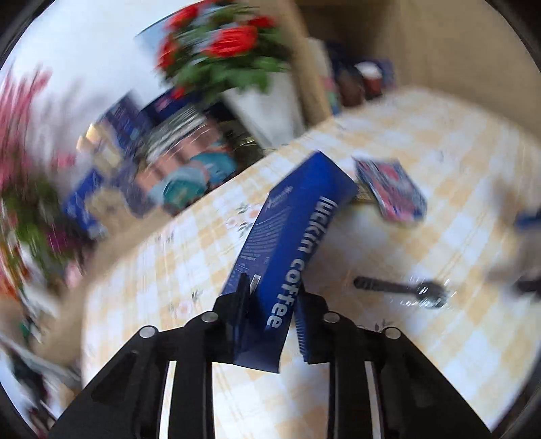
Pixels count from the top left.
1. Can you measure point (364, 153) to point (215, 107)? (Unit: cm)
43.7 centimetres
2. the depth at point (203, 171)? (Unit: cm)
40.1 centimetres
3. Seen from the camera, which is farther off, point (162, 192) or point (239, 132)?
Point (239, 132)
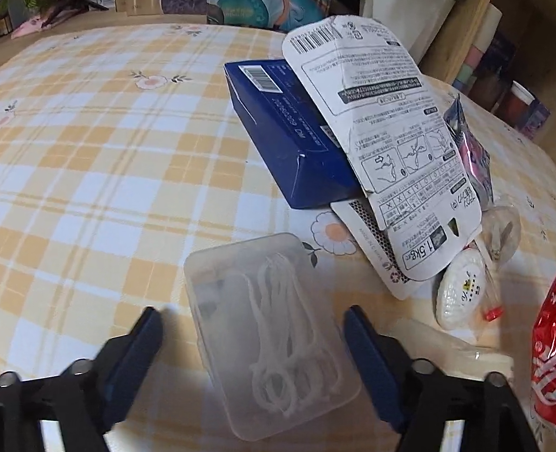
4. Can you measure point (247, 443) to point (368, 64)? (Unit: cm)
20.8 centimetres
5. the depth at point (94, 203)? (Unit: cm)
14.4 centimetres
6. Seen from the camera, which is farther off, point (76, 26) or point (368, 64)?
Point (76, 26)
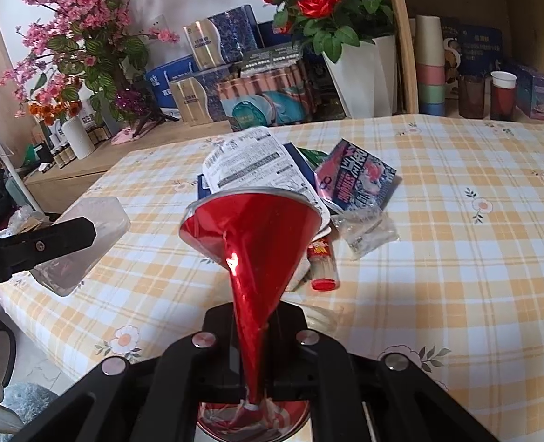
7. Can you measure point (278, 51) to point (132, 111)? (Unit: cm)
66.0 centimetres
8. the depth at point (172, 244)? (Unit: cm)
37.5 centimetres
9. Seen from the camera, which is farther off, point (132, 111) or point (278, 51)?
Point (132, 111)
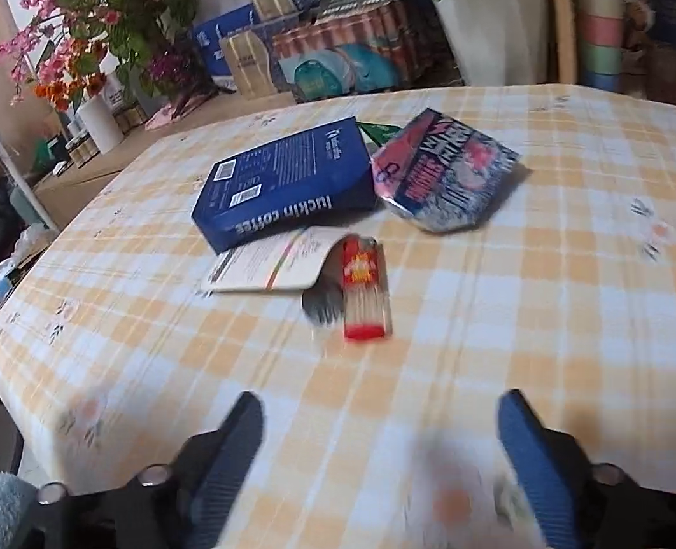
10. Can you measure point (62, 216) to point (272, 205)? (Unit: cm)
159.0 centimetres
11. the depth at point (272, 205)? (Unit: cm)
28.9 centimetres
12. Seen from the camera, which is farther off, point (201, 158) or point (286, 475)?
Point (201, 158)
